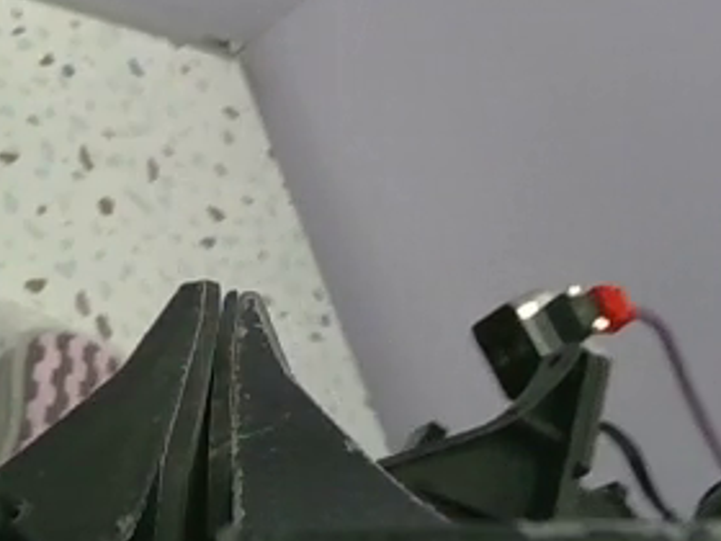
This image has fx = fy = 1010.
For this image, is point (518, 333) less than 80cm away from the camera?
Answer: Yes.
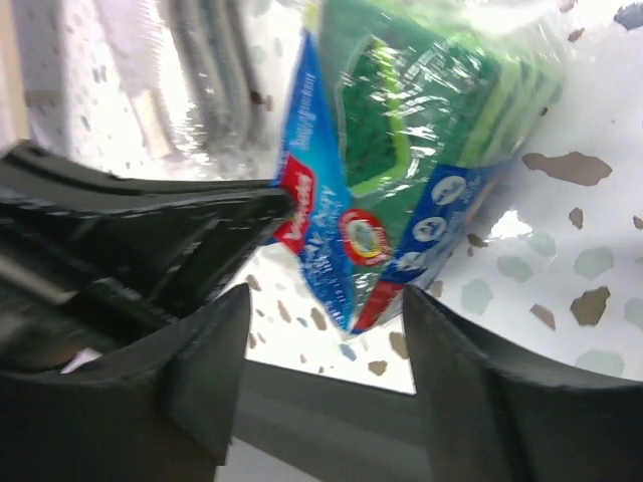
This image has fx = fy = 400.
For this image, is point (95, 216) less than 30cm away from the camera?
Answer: Yes.
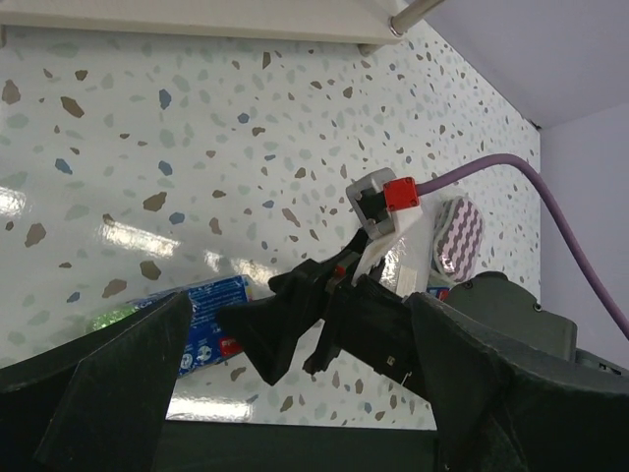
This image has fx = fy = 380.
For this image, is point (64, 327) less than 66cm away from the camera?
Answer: Yes.
